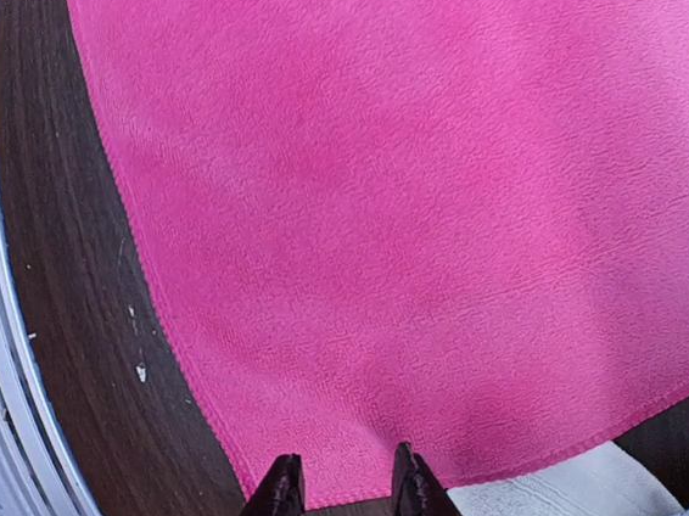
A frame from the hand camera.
What distance is the point at [263, 408] from the camera at? Roughly is fine.
Answer:
139 mm
Out of the point at [20, 72] and the point at [500, 247], which is closer in?
Answer:
The point at [500, 247]
How much distance separates the camera from the point at [575, 203]? Roughly is fine.
Answer:
120 mm
Tell which is farther away: the point at [35, 267] or the point at [654, 472].
Answer:
The point at [35, 267]
Quick one: depth of the point at [601, 306]? Roughly is fine.
Answer:
121 mm
I'm wondering how far the point at [654, 472] is from the point at [35, 267]. Roughly is fine.
Answer:
282 mm
